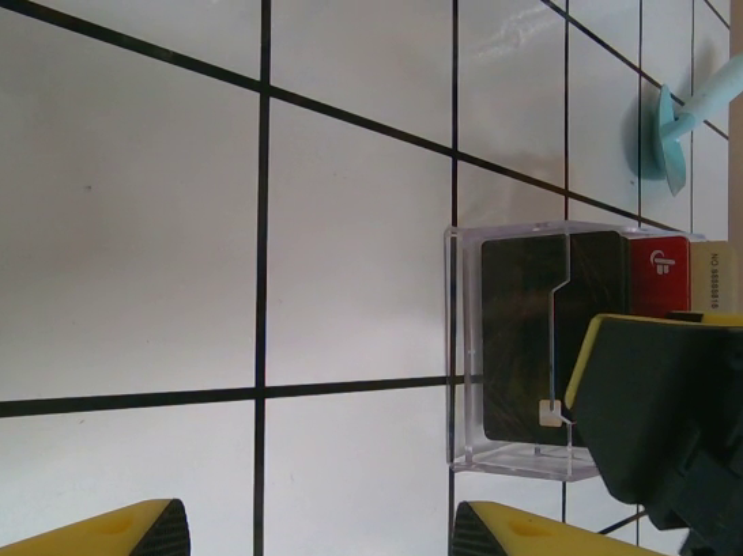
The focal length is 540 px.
Alignment to the red card, two components please: lateral and vertical. [centimeters]
=> Right by 13.6 cm, then up by 0.3 cm
How much reach is still needed along the approach axis to get level with the red card? [centimeters]
=> 13.6 cm
